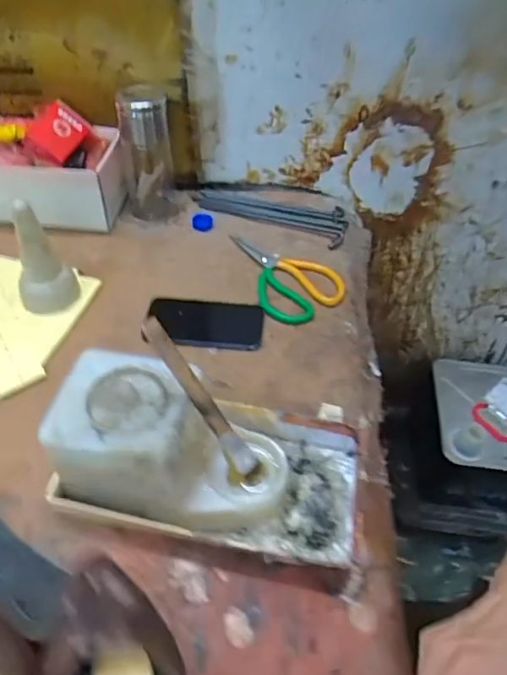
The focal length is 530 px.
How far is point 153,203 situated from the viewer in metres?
0.828

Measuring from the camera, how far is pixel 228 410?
21.23 inches

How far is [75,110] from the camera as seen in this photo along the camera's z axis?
79.1cm

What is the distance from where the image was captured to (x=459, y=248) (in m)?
0.950

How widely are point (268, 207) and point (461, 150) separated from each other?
308 millimetres

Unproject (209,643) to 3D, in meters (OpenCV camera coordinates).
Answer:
(-0.035, 0.249, 0.432)

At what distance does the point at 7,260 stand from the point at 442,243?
0.712 m

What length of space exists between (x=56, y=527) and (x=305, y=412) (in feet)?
0.898

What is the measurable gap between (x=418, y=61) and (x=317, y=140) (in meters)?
0.173

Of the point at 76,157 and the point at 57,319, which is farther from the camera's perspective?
the point at 76,157

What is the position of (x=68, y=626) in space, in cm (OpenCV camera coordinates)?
(-13.1, 20.5, 37.5)

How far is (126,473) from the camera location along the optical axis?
1.432 ft

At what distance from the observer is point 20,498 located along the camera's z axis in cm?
51.3

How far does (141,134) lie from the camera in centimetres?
71.5

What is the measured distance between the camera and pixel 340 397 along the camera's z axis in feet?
1.962

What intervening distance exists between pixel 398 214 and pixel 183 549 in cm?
66.3

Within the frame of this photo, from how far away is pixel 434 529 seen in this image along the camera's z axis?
1184 mm

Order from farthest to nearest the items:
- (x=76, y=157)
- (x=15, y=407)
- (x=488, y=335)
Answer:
(x=488, y=335)
(x=76, y=157)
(x=15, y=407)

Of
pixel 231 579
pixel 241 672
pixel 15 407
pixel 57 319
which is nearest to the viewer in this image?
pixel 241 672

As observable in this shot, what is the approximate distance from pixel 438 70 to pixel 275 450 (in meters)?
0.577

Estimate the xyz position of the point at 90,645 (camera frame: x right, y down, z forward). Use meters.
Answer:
(-0.114, 0.216, 0.372)

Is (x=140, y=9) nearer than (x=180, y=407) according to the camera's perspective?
No
